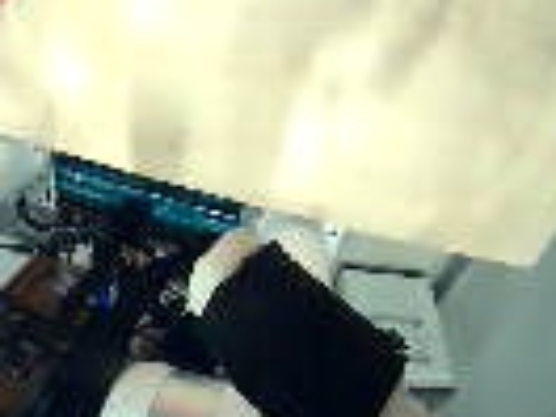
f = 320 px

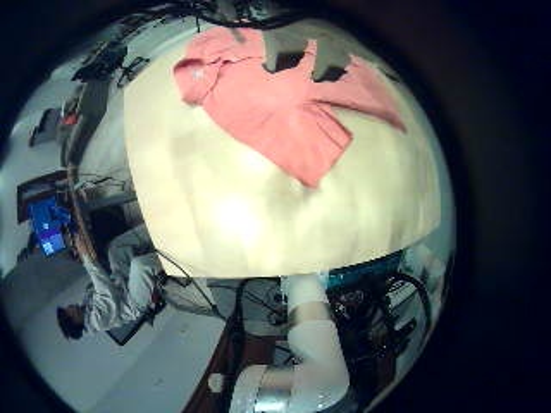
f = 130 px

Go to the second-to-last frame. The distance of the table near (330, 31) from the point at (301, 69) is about 1.8 in.
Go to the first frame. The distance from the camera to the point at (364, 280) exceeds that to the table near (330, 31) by 40.9 in.
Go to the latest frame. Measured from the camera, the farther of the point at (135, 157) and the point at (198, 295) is the point at (198, 295).
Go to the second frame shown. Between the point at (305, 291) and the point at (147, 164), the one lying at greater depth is the point at (147, 164).
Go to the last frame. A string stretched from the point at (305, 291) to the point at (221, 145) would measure 13.9 in.
